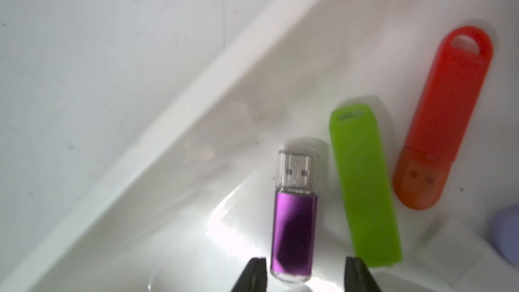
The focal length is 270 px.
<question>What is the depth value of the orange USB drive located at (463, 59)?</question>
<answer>Somewhere near 9.3 cm.</answer>
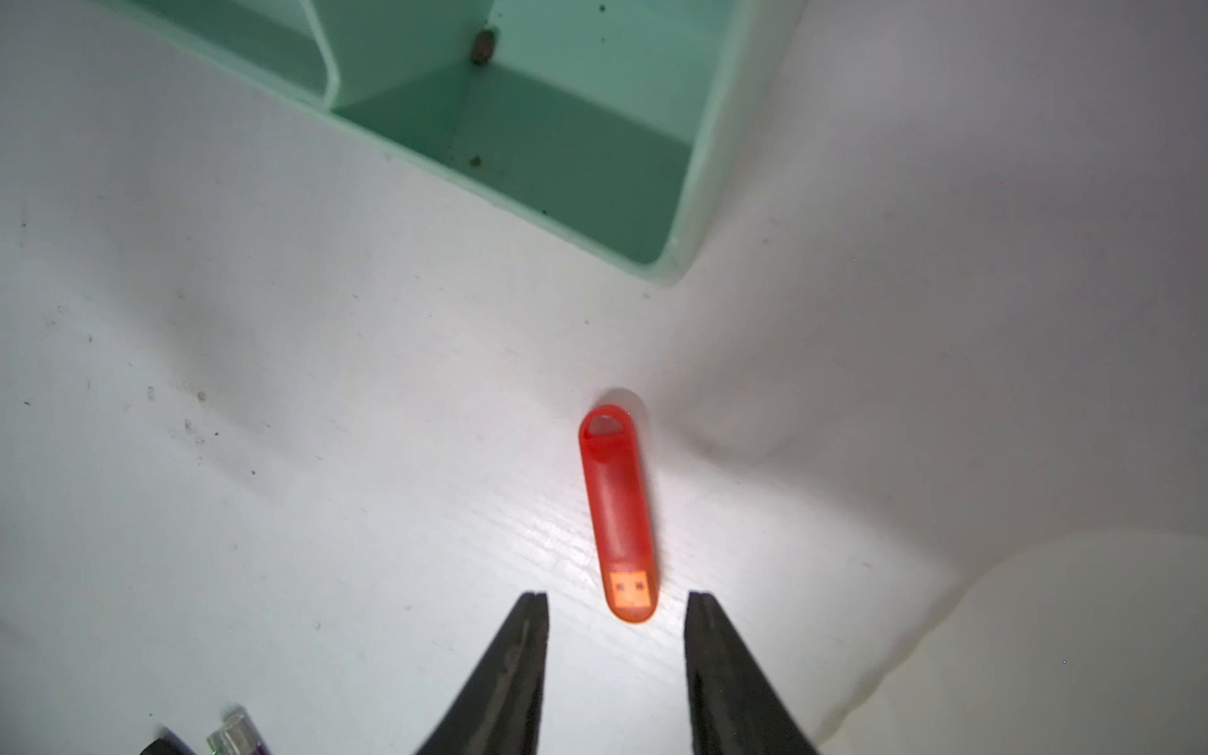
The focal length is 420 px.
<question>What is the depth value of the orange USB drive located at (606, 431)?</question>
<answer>Somewhere near 12.8 cm.</answer>
